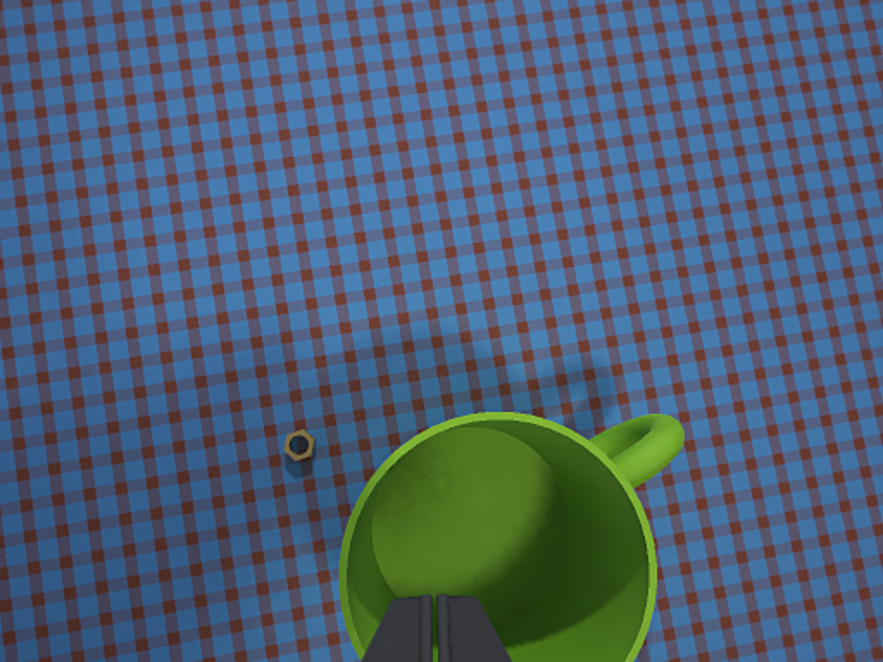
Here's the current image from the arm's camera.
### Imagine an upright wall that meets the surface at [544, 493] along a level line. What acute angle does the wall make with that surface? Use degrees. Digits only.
90

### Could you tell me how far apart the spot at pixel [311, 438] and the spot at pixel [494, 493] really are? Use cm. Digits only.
7

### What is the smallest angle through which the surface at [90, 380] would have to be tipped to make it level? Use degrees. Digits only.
0

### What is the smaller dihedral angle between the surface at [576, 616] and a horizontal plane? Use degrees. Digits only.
86

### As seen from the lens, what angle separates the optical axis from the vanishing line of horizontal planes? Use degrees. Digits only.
83

